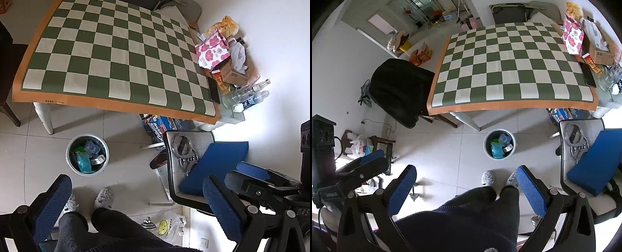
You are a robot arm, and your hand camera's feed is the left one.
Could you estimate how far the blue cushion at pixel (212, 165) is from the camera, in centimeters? 86.2 cm
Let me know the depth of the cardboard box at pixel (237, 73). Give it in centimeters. 74.3 cm
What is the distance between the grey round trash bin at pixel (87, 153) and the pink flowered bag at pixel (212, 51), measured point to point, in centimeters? 89.5 cm
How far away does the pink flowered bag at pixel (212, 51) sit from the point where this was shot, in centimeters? 72.4 cm
